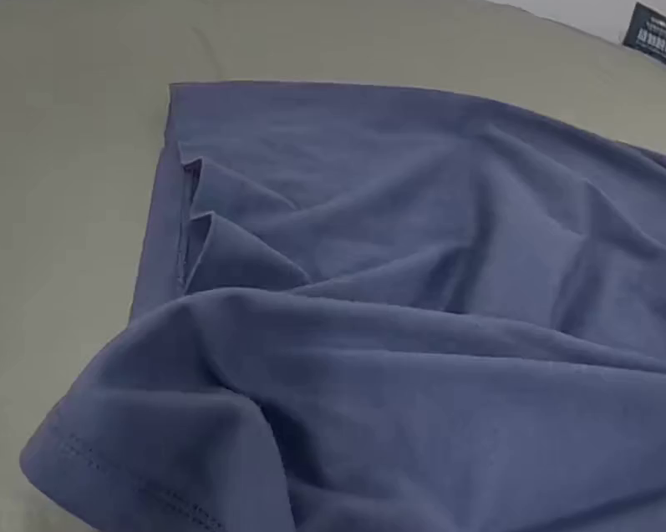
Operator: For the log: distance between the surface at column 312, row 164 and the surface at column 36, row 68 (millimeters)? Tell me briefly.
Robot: roughly 281 mm
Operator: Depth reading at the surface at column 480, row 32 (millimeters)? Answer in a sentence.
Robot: I'd say 578 mm.
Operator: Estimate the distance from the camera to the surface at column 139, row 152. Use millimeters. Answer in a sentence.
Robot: That's 241 mm.
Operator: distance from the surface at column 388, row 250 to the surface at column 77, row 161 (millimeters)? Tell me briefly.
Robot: Looks like 169 mm.
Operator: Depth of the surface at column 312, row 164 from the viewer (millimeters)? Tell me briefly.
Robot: Depth: 234 mm.
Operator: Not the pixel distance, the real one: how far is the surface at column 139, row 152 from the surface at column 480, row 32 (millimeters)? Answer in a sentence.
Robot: I'd say 515 mm.
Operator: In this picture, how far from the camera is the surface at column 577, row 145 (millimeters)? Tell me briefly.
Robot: Depth: 299 mm.
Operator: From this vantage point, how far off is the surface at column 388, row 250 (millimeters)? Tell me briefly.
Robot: Estimated at 204 mm.
